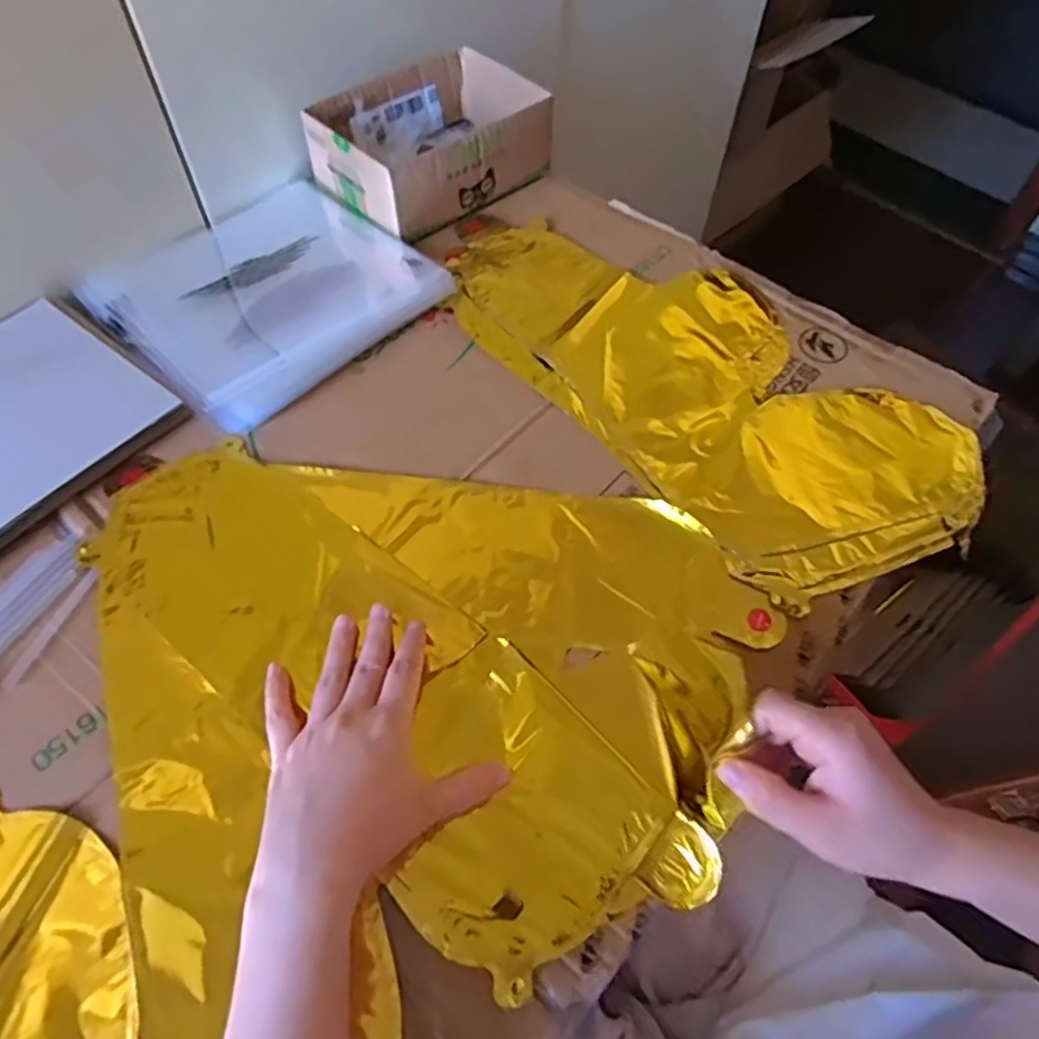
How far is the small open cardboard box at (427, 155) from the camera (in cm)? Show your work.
Edges: (323, 189), (552, 96)
Real span ~ 22.2 cm
Span in the image = sqrt((552 - 323)**2 + (189 - 96)**2) = 247 px
Focal length ~ 720 px
Depth = focal length * real span / span in the image = 720 * 22.2 / 247 = 64.7 cm
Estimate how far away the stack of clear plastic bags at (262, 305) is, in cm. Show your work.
Edges: (73, 293), (453, 280)
Real span ~ 30.1 cm
Span in the image = sqrt((453 - 73)**2 + (293 - 280)**2) = 380 px
Depth = focal length * real span / span in the image = 720 * 30.1 / 380 = 57.0 cm
